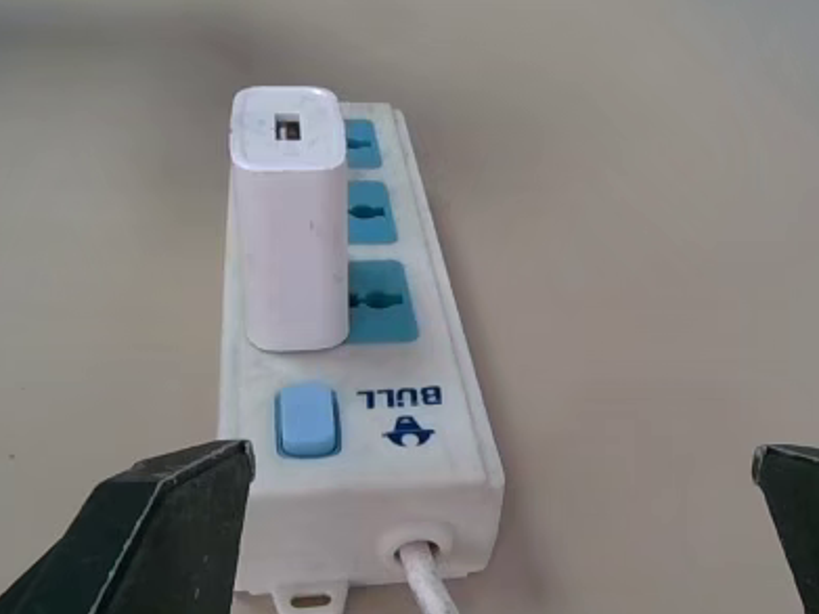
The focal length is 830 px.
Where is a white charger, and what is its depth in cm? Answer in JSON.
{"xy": [290, 145], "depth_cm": 16.6}
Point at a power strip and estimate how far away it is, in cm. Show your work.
Pixel: (369, 430)
Edges: (221, 379), (469, 350)
Apparent span = √((469 - 221)² + (379 - 350)²) = 250 px
Physical span ≈ 5.8 cm
Distance = focal length · physical span / apparent span = 830 · 5.8 / 250 = 19.3 cm
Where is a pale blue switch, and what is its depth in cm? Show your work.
Pixel: (304, 407)
Edges: (275, 420), (338, 420)
Apparent span = 338 - 275 = 63 px
Physical span ≈ 1.3 cm
Distance = focal length · physical span / apparent span = 830 · 1.3 / 63 = 17.1 cm
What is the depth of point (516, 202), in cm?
33.1
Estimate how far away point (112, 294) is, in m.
0.259
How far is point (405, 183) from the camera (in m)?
0.254
